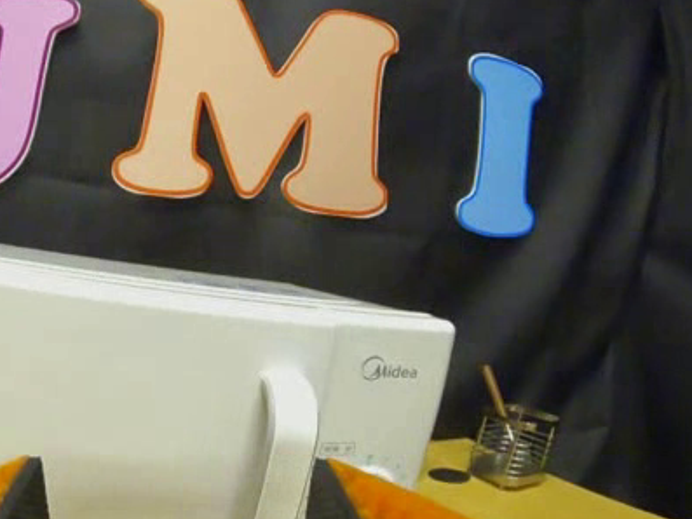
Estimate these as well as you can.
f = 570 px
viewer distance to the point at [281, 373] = 0.236 meters
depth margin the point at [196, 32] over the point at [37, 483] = 0.443 meters
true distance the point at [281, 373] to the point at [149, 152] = 0.419 meters
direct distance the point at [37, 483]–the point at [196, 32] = 0.582 meters
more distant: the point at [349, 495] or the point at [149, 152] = The point at [149, 152]
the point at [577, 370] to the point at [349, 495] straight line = 0.862 meters
